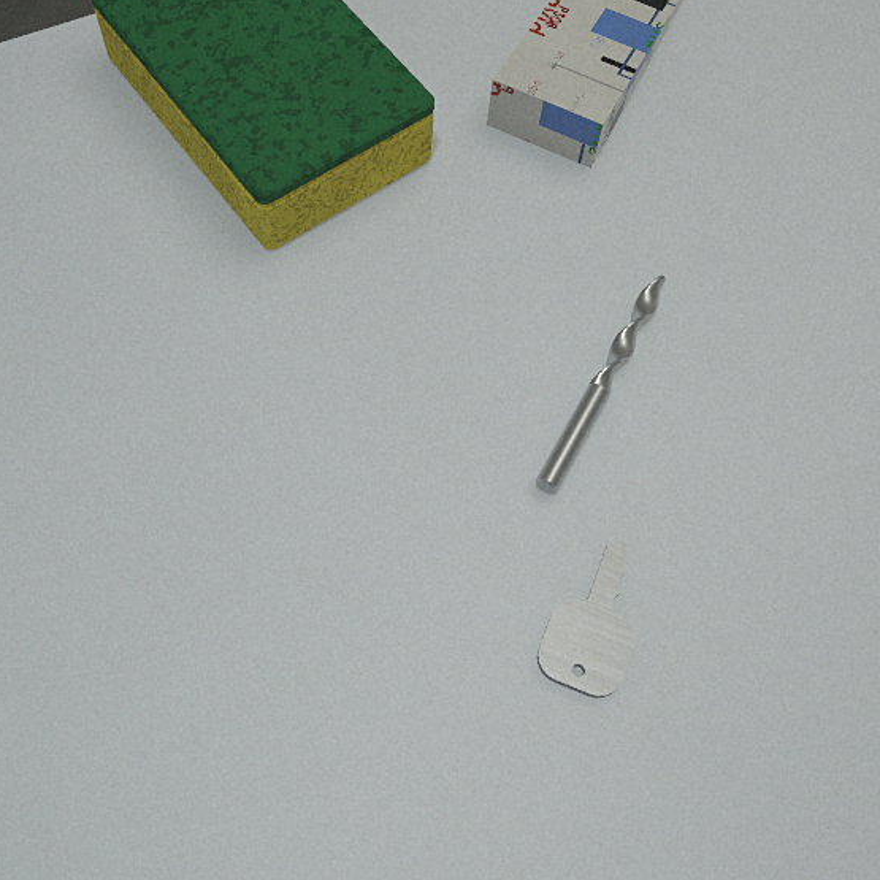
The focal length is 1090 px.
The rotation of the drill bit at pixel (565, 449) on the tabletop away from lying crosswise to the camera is 61°.
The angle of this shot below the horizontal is 65°.
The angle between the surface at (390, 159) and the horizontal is 90°.
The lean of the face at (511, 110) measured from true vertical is 0°.
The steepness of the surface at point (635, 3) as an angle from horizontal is 9°.
